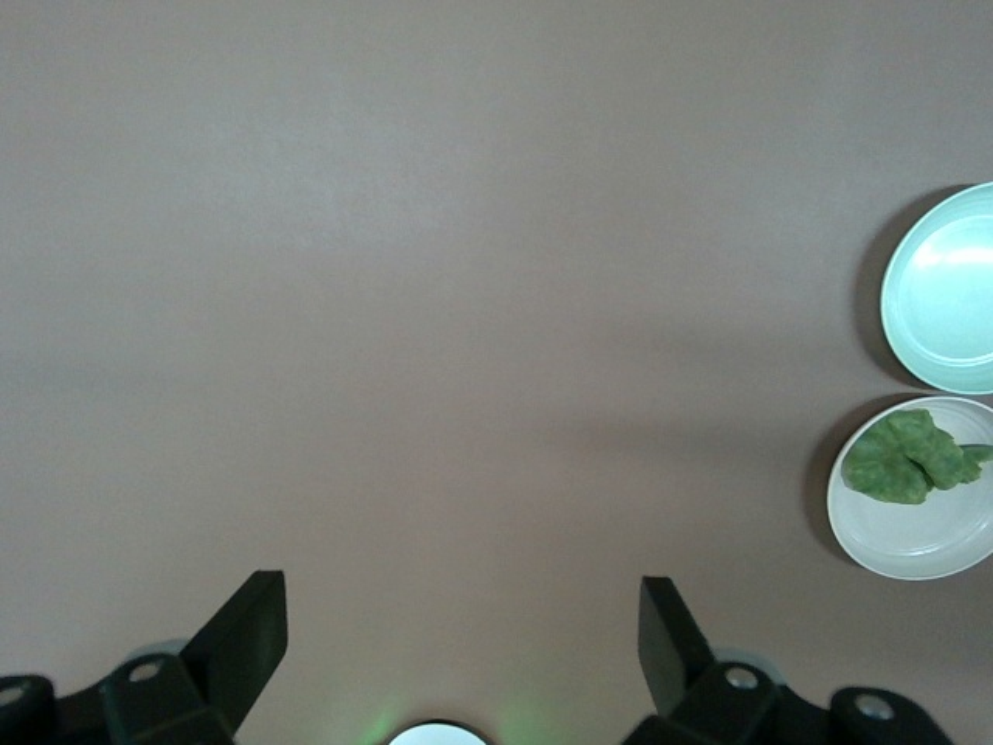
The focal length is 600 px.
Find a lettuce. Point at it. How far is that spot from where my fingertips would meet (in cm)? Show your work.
Where the fingertips would meet: at (463, 606), depth ~ 16.4 cm
Lettuce: at (905, 458), depth ~ 60.4 cm
Forward = object depth - fingertip depth = 60.4 - 16.4 = 44.0 cm
Right of the fingertips ~ 41.9 cm
Down from the fingertips ~ 1.8 cm
Total distance = sqrt(forward**2 + right**2 + down**2) = sqrt(44.0**2 + 41.9**2 + 1.8**2) = 60.8 cm
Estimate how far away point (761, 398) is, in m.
0.613
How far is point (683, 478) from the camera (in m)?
0.634
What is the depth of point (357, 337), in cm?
61.7
